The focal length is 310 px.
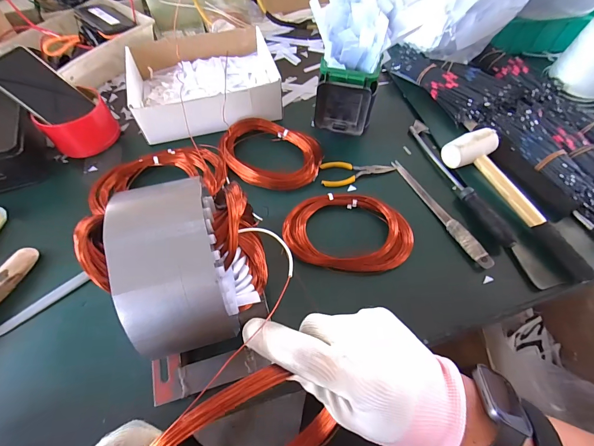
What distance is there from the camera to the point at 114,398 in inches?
14.80

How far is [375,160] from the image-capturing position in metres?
0.571

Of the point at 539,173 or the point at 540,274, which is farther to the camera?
the point at 539,173

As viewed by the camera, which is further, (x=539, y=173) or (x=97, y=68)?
(x=97, y=68)

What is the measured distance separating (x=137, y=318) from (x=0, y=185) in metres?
0.438

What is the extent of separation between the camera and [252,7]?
2.430 ft

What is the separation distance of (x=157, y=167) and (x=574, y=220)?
25.66 inches

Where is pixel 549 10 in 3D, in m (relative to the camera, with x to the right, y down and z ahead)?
(0.495, -0.417, 0.618)

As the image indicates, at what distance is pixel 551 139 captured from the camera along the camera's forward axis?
52.0cm

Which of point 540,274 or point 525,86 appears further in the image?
point 525,86

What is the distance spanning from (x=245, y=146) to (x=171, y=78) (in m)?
0.195

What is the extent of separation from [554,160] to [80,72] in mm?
841

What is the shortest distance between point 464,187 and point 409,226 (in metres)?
0.125

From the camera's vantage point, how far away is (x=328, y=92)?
0.487 m

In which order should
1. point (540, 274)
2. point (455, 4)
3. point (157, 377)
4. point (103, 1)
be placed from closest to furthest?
point (157, 377) < point (540, 274) < point (455, 4) < point (103, 1)

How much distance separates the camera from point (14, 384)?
37.7cm

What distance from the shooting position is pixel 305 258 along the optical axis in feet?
1.427

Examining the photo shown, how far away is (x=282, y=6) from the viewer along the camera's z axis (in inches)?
30.00

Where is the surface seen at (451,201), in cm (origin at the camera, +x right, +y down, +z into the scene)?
(24.9, -3.5, 50.6)

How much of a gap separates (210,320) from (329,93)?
1.275 ft

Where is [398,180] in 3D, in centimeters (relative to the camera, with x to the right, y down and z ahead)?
(16.5, -6.8, 50.9)

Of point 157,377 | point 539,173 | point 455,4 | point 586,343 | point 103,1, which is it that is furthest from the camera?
point 586,343

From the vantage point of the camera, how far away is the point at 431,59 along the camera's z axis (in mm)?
630
